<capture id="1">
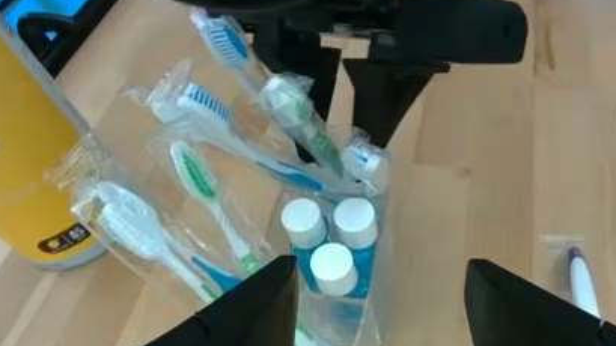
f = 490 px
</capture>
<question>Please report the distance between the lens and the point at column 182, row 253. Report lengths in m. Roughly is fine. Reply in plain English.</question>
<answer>Depth: 0.22m.</answer>
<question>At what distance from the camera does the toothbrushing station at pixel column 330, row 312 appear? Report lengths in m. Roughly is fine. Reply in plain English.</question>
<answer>The camera is 0.25m from the toothbrushing station at pixel column 330, row 312.</answer>
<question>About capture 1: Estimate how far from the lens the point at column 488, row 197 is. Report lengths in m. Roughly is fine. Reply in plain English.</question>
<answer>Approximately 0.37m.</answer>
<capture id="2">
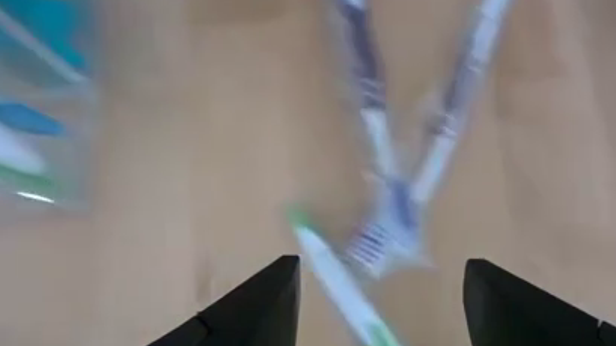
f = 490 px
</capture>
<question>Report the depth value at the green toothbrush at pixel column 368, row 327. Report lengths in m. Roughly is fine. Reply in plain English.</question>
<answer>Depth: 0.20m.</answer>
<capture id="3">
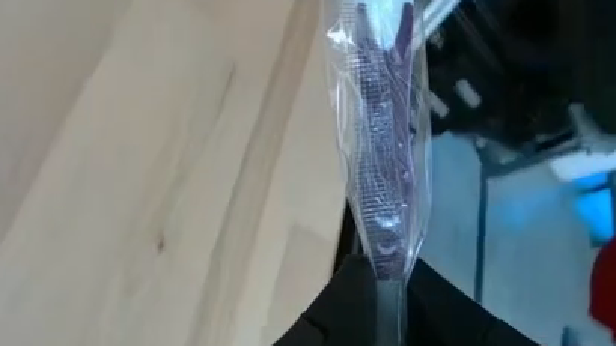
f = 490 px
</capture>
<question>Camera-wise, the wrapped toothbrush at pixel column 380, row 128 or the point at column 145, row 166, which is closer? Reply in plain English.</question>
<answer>The wrapped toothbrush at pixel column 380, row 128, it seems.</answer>
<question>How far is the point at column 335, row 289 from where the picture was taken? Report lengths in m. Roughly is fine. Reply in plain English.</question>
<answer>0.09m from the camera.</answer>
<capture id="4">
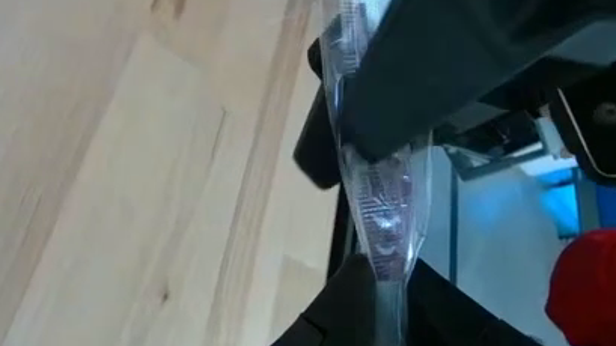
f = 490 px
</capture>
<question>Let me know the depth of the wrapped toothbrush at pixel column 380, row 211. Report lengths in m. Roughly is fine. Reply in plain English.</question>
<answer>Somewhere near 0.10m.</answer>
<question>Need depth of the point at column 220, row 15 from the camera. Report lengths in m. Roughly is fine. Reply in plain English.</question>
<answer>0.35m, roughly.</answer>
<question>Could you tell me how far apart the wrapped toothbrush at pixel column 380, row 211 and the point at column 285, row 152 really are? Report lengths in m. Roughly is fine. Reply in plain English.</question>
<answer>It comes to 0.26m.</answer>
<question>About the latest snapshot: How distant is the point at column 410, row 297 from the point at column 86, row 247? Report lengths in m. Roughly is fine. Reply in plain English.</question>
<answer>Around 0.20m.</answer>
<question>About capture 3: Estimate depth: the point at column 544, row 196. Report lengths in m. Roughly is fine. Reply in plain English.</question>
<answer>2.93m, roughly.</answer>
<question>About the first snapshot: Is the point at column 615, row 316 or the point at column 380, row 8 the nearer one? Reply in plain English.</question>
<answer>The point at column 380, row 8 is closest.</answer>
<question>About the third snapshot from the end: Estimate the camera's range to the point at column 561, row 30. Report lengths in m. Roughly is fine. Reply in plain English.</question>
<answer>About 0.23m from the camera.</answer>
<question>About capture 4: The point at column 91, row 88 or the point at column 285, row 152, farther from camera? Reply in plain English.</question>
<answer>The more distant is the point at column 285, row 152.</answer>
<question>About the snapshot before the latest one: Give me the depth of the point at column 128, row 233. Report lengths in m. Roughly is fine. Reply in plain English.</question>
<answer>That's 0.24m.</answer>
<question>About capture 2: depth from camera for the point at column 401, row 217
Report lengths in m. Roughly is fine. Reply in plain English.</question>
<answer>Around 0.22m.</answer>
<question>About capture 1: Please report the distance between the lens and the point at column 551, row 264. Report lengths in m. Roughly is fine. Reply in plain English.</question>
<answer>It's roughly 0.33m from the lens.</answer>
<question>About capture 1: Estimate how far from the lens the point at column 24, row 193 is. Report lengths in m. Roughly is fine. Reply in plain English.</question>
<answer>The depth is 0.34m.</answer>
